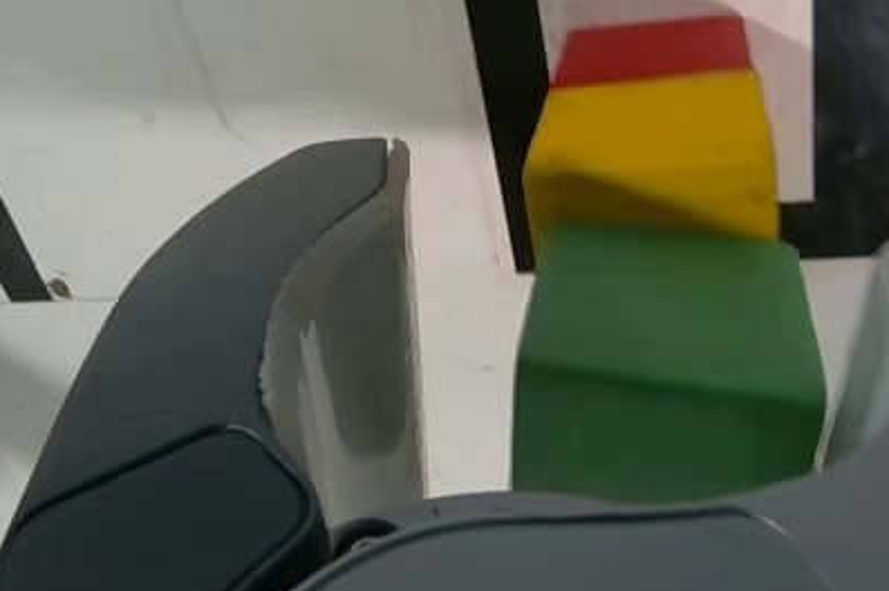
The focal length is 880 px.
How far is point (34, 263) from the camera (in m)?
0.30
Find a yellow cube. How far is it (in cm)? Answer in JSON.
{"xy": [666, 151], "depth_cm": 14.6}
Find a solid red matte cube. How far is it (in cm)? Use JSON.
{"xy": [652, 50], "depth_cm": 18.9}
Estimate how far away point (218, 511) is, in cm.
6.8
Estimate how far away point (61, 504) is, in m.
0.07
